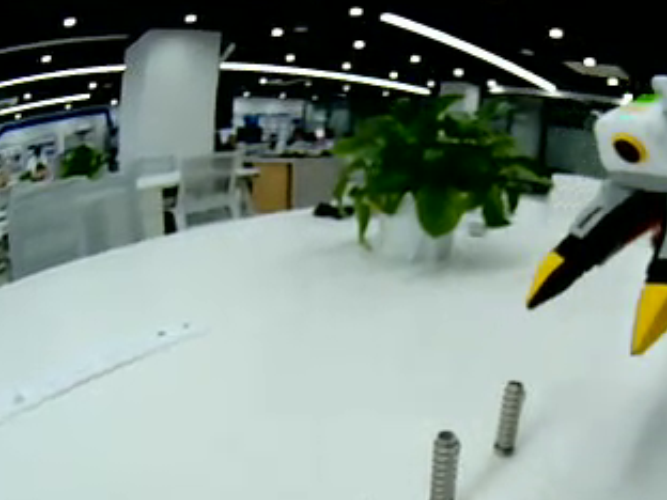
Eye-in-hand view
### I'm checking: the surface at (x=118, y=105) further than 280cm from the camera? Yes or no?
yes

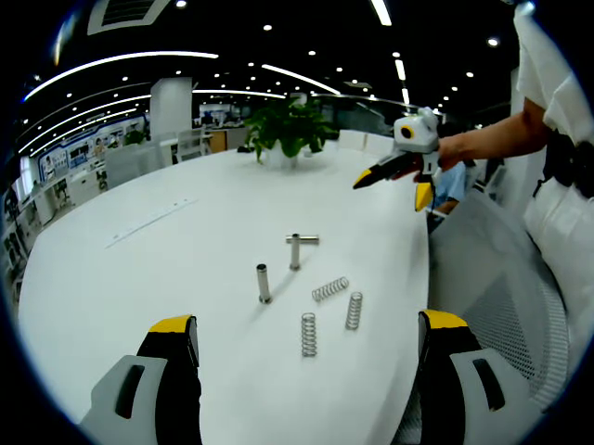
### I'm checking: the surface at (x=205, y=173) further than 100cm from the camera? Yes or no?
no

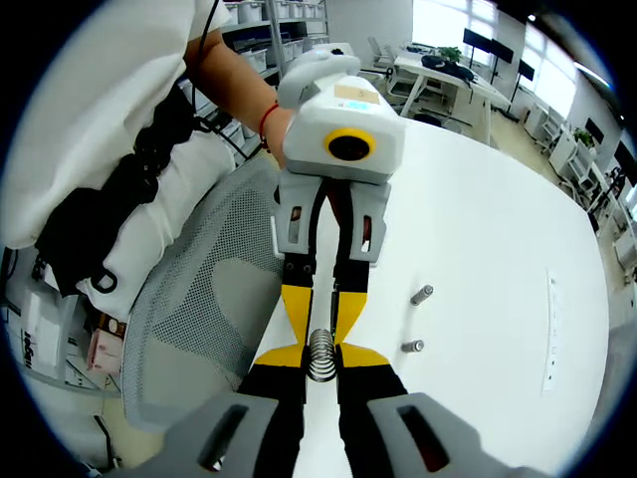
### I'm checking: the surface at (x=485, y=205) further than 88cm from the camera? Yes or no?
no

